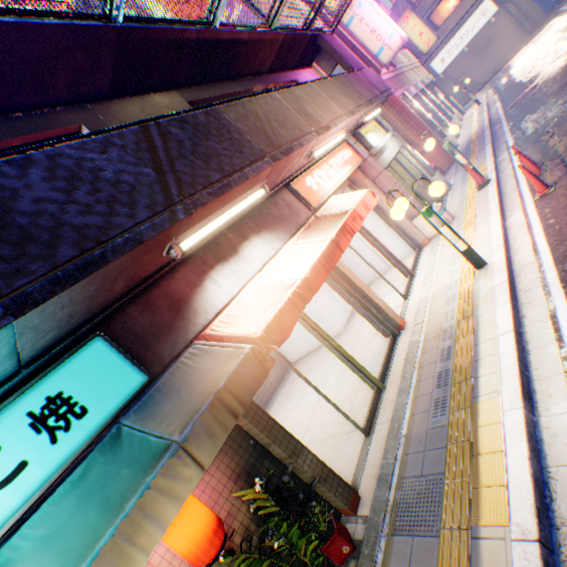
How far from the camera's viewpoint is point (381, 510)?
13.2ft

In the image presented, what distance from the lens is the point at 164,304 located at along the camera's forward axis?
4.01 meters

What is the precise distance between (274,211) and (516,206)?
5.97 meters

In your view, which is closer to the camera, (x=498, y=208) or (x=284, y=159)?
(x=284, y=159)

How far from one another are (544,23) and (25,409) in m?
42.7

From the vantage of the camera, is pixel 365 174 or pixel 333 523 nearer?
pixel 333 523

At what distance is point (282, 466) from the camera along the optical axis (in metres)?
4.43

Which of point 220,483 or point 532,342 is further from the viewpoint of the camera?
point 532,342

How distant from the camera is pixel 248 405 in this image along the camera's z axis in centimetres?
424

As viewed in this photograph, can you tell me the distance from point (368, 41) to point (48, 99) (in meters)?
16.5

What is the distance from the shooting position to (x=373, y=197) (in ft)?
23.9

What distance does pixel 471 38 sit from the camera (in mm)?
31946

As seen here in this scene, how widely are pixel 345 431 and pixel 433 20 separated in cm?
4165

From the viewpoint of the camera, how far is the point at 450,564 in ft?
9.73

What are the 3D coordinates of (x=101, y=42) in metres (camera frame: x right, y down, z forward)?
(-2.74, -3.60, 4.92)

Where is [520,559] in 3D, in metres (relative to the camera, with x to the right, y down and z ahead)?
(1.95, 2.28, 2.61)

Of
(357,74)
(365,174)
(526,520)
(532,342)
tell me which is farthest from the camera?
(357,74)

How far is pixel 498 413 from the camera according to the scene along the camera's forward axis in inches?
149

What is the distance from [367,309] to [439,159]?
41.6 feet

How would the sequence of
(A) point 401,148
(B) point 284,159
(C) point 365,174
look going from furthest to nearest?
(A) point 401,148 → (C) point 365,174 → (B) point 284,159

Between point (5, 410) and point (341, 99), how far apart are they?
918cm

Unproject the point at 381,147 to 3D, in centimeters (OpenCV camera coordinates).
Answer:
(332, -462, 1121)

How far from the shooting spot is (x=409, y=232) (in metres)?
10.3
